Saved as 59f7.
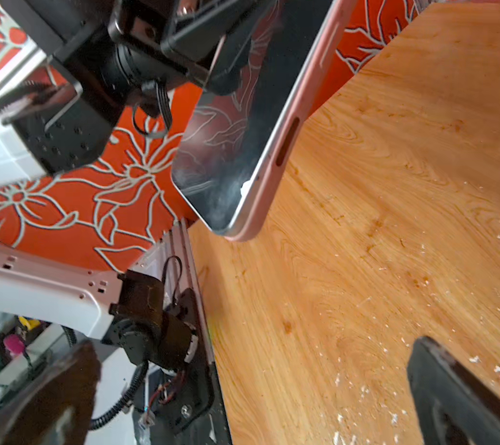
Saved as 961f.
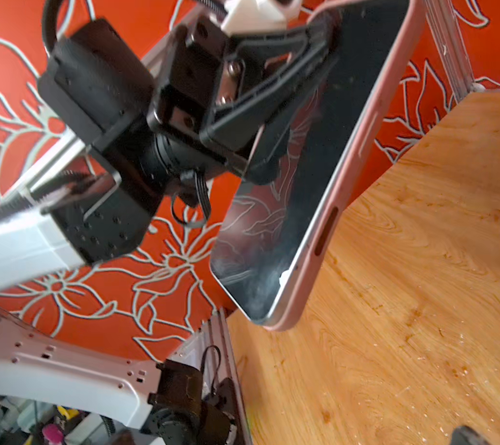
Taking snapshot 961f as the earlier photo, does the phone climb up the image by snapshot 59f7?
yes
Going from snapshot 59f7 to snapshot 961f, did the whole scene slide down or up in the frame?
down
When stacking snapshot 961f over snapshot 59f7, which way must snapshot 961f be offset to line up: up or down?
up
